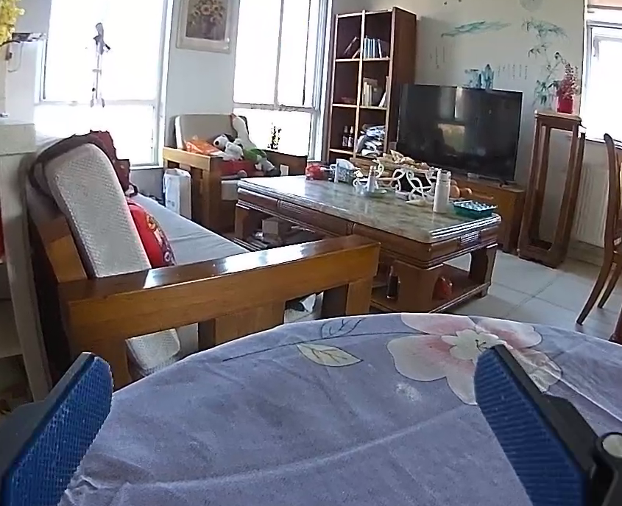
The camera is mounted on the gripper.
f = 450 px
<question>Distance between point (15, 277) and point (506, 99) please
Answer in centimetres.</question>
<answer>345</answer>
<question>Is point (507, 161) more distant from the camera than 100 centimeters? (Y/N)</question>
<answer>Y</answer>
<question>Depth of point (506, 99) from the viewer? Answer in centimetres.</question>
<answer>320</answer>
